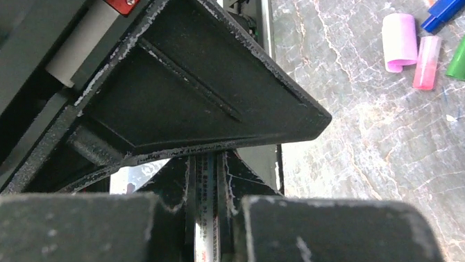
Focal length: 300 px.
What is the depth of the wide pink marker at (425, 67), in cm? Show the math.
Actual span ~ 4.0 cm
Opposite edges: (422, 89), (431, 36)
Span in pixels = sqrt((431 - 422)**2 + (89 - 36)**2) = 54 px
Depth = focal length * actual span / span in pixels = 300 * 4.0 / 54 = 22.2 cm
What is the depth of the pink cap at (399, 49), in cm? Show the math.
Actual span ~ 4.6 cm
Opposite edges: (397, 13), (401, 70)
Span in pixels = sqrt((401 - 397)**2 + (70 - 13)**2) = 57 px
Depth = focal length * actual span / span in pixels = 300 * 4.6 / 57 = 24.2 cm
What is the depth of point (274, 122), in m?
0.12
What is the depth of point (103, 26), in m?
0.09
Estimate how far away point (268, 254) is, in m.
0.03
